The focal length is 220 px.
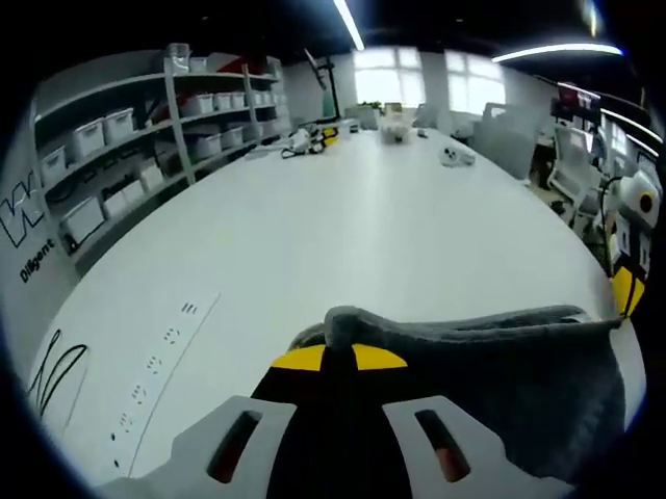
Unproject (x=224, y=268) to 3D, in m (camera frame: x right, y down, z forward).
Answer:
(-0.154, 0.027, 0.274)

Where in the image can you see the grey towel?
[500,385]

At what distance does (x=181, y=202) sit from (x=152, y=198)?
213.6 centimetres

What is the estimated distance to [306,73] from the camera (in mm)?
4326

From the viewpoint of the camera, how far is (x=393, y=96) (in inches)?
170.40

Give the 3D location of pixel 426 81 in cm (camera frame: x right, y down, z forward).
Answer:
(217.6, -407.0, 389.3)

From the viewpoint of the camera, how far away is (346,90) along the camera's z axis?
4.498m

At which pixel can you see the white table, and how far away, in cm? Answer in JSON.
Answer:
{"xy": [342, 230], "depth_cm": 31.4}

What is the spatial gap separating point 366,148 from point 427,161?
1.032 ft

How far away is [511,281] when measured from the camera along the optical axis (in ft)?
0.618

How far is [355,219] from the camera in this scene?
334mm

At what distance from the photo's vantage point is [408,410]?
2.18 inches

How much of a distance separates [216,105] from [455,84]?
522.3 centimetres

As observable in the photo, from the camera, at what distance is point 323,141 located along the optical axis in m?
0.805

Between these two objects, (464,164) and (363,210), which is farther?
(464,164)

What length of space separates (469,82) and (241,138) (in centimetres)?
542.2

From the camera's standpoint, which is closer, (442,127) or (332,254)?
(332,254)

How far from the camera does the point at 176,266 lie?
294mm

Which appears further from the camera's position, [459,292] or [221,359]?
[459,292]
